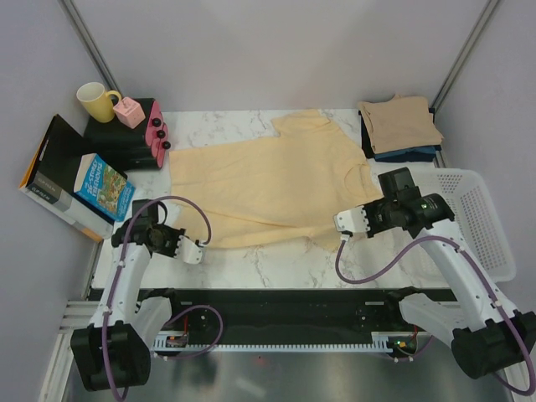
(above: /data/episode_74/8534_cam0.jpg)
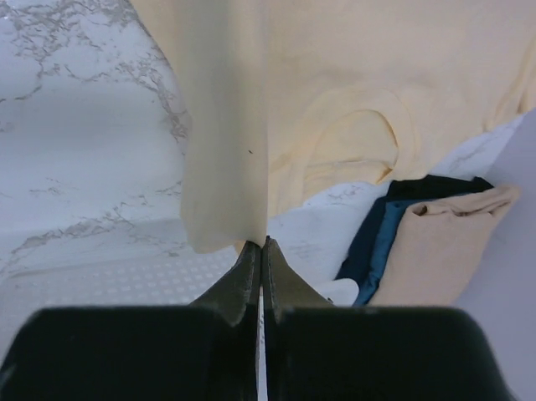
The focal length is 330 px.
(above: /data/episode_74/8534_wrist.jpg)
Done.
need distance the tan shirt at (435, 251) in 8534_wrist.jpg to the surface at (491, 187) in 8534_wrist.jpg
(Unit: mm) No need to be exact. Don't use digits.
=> one hundred seventy-two millimetres
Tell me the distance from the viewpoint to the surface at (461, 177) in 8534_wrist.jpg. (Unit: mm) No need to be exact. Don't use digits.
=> five hundred twenty-eight millimetres
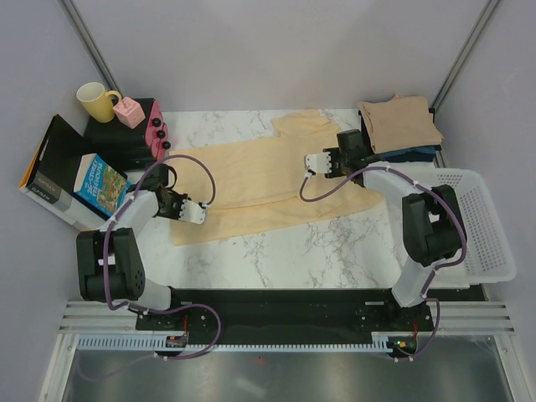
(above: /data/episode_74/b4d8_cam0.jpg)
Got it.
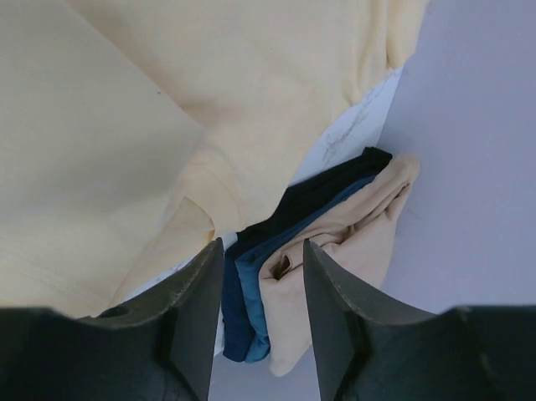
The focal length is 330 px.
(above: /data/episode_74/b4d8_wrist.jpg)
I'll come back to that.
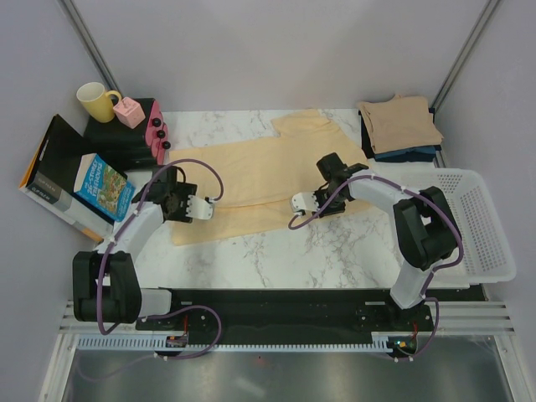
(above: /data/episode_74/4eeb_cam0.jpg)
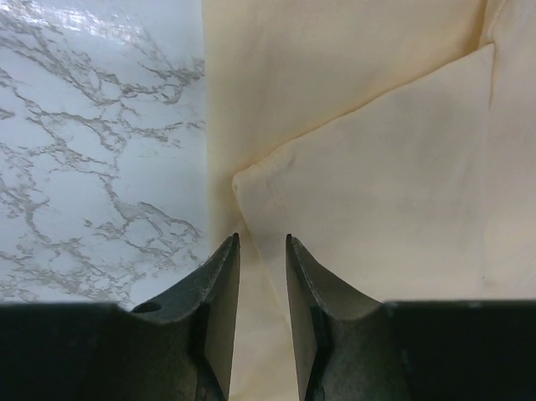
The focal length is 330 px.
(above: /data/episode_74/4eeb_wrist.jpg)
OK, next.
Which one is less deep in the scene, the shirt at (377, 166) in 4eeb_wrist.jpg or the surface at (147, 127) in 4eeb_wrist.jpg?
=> the surface at (147, 127) in 4eeb_wrist.jpg
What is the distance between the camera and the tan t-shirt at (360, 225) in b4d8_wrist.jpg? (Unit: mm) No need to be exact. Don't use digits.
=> three hundred thirty-two millimetres
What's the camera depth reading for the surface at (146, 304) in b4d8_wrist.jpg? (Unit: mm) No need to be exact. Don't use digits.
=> seventy-seven millimetres
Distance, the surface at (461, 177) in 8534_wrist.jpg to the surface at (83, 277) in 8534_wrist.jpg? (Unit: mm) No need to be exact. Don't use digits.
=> five hundred forty-six millimetres
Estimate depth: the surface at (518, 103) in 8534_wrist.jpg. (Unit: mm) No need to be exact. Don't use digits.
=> four hundred thirty-three millimetres
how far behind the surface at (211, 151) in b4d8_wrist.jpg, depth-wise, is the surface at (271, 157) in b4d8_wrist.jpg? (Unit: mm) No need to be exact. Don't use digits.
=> fifty-three millimetres
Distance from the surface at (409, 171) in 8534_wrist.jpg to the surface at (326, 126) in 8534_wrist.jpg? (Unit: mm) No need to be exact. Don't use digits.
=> one hundred fifty-one millimetres
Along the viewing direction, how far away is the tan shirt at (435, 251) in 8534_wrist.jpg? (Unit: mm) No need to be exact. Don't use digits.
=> four hundred seventy-two millimetres
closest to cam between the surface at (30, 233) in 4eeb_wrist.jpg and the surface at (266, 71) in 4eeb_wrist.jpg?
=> the surface at (266, 71) in 4eeb_wrist.jpg
